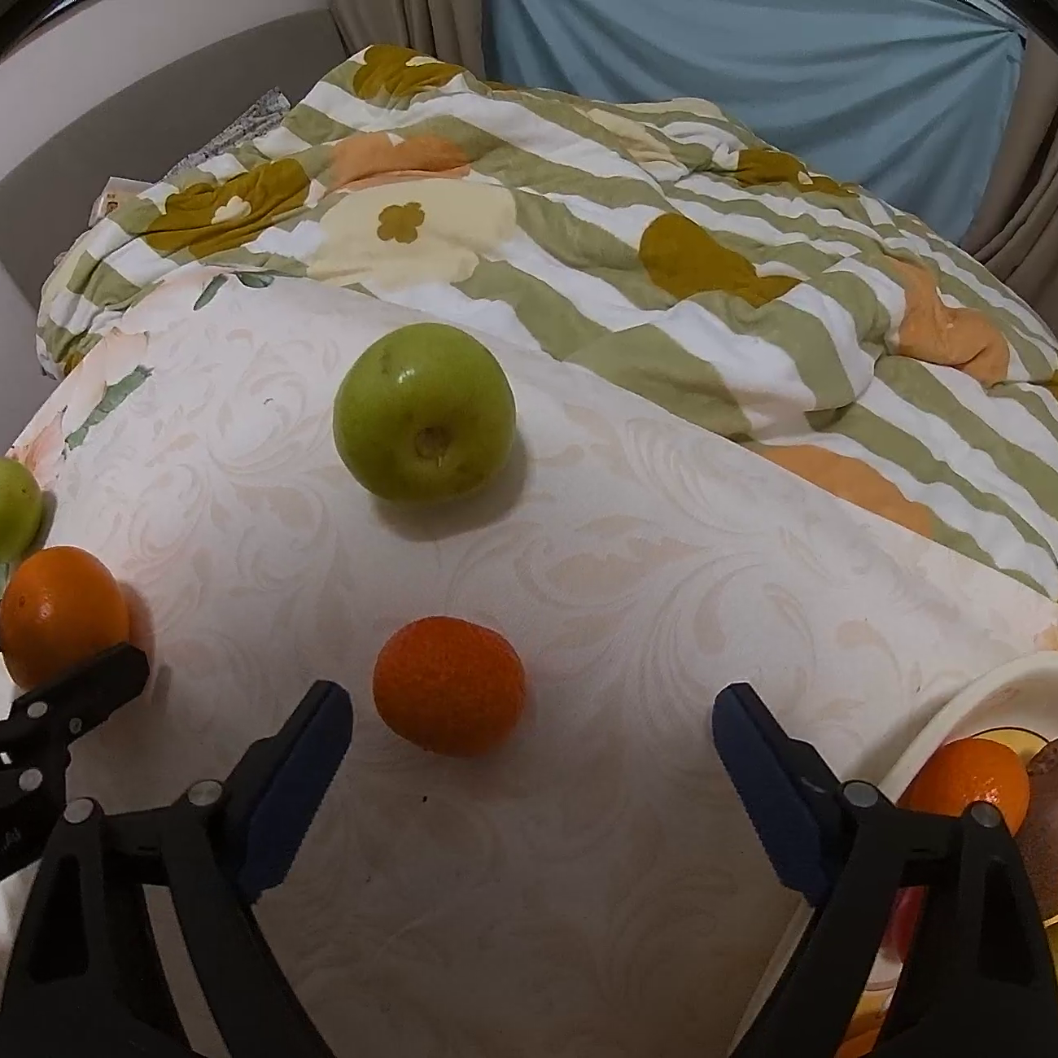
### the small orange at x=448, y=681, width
34 mm.

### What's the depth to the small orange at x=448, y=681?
102 mm.

